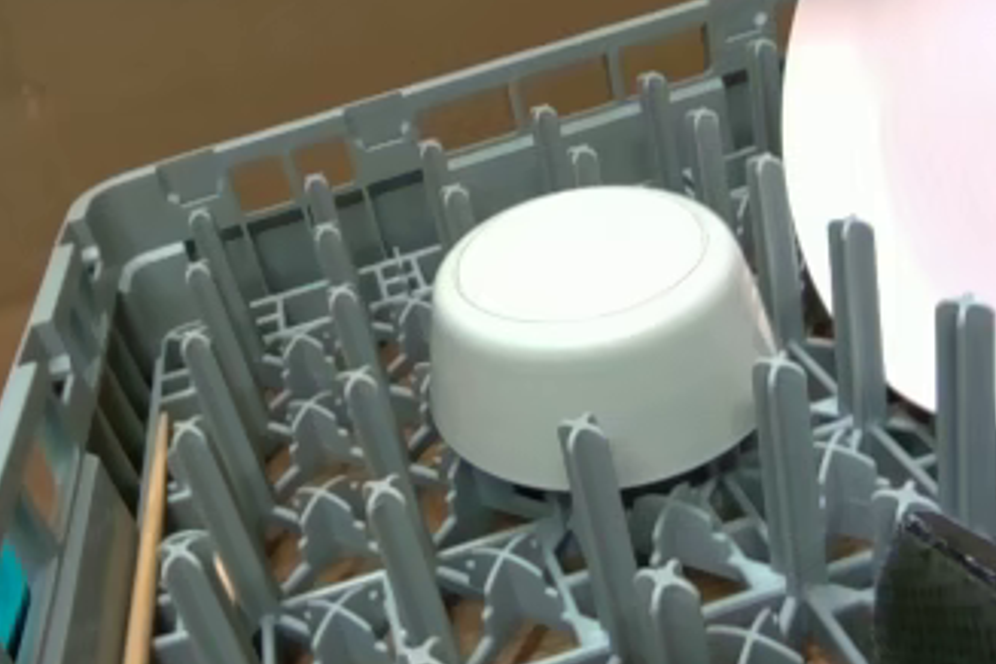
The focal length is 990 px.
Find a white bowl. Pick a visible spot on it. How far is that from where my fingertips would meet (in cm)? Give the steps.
Where the fingertips would meet: pixel (400, 563), depth ≈ 9.5 cm
White bowl: pixel (598, 309), depth ≈ 28.3 cm
Ahead = object depth - fingertip depth = 28.3 - 9.5 = 18.8 cm
Right of the fingertips ≈ 5.6 cm
Down from the fingertips ≈ -0.4 cm
Distance = √(ahead² + right² + down²) = √(18.8² + 5.6² + (-0.4)²) = 19.6 cm
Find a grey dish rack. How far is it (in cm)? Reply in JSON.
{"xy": [233, 321], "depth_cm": 46.3}
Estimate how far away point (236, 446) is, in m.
0.37
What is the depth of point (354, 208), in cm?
49.5
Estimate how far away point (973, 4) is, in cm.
31.3
